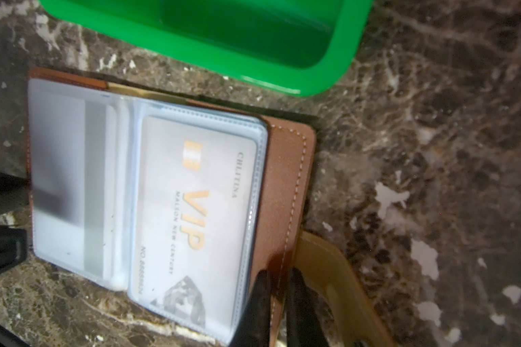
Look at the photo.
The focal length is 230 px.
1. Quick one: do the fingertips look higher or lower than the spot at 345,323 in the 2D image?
higher
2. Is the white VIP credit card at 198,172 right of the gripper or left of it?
left
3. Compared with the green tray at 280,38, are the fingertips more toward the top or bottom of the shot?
bottom
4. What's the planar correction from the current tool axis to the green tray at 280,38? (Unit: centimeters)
0.3cm to the right / 8.4cm up
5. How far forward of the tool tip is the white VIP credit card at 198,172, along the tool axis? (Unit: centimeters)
2.0cm
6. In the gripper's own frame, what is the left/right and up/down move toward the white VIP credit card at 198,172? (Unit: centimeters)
3.1cm to the left / 3.8cm up
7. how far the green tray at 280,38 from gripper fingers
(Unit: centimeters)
9.2cm
